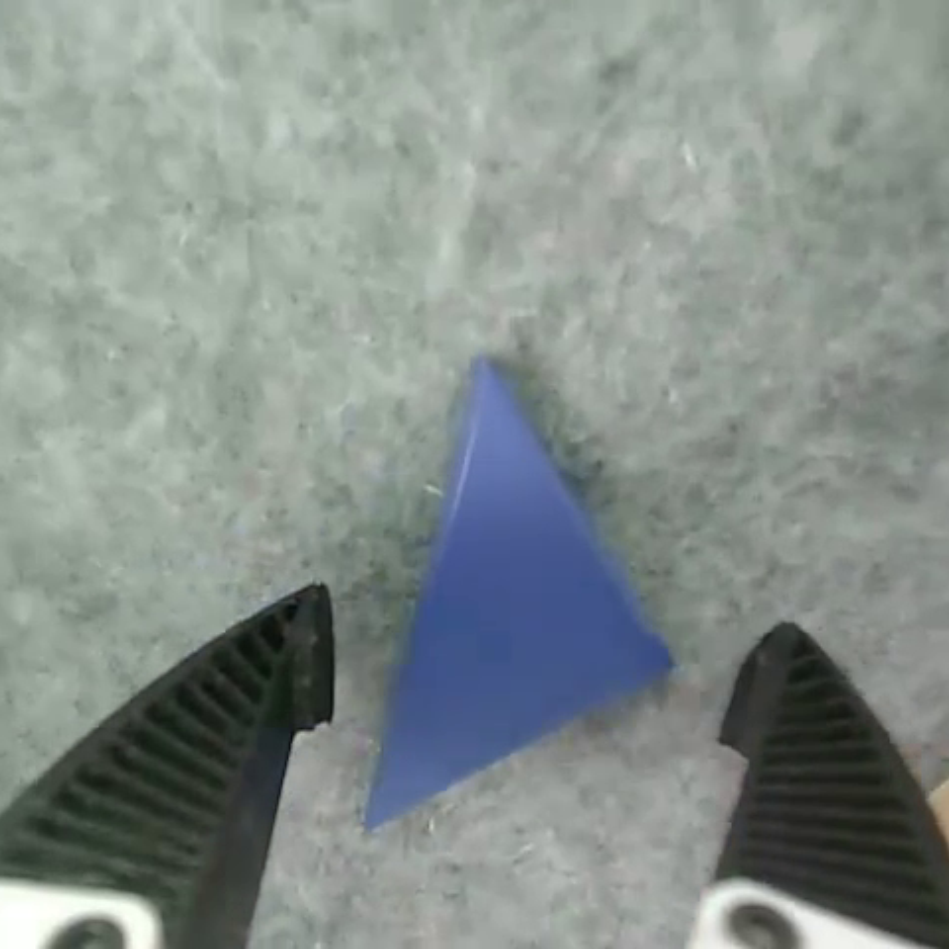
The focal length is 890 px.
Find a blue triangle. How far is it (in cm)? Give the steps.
Position in the image: (530, 637)
Edge pixels: (423, 593), (669, 654)
Size in pixels = sqrt((669 - 423)**2 + (654 - 593)**2) = 253 px
Real size ~ 3.3 cm
Distance from the camera = focal length * real size / size in pixels = 890 * 3.3 / 253 = 11.6 cm
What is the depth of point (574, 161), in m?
0.111
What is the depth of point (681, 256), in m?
0.113
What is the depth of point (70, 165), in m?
0.112
